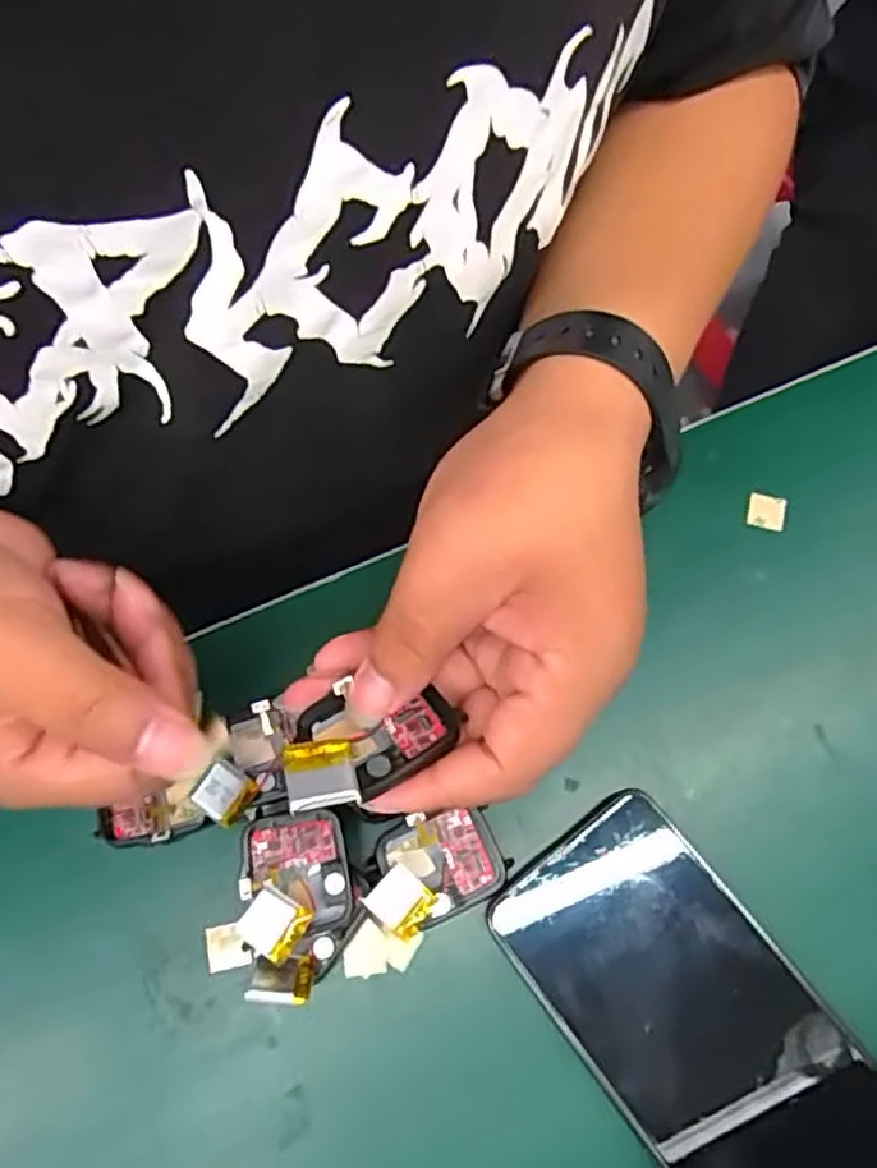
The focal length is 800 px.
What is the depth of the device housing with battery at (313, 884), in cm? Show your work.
Edge pixels: (286, 815), (297, 1004)
Real size ≈ 6.9 cm
Size in pixels = √((297 - 286)² + (1004 - 815)²) = 189 px
Depth = focal length × real size / size in pixels = 800 × 6.9 / 189 = 29.2 cm
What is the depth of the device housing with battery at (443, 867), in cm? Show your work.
Edge pixels: (381, 878), (487, 823)
Real size ≈ 4.5 cm
Size in pixels = √((487 - 381)² + (878 - 823)²) = 119 px
Depth = focal length × real size / size in pixels = 800 × 4.5 / 119 = 30.3 cm
